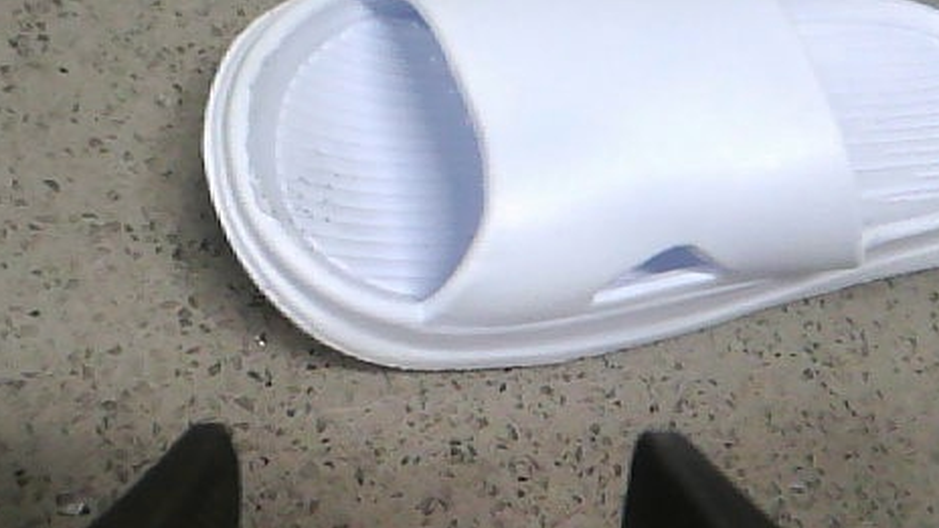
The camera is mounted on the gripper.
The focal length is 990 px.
Must the jaws be moved left so they line up with the slipper located at (x=614, y=142)? (Y/N) N.
In the direction the gripper is pointing, how far off is the slipper located at (x=614, y=142)? Measure in cm. 9.3 cm.
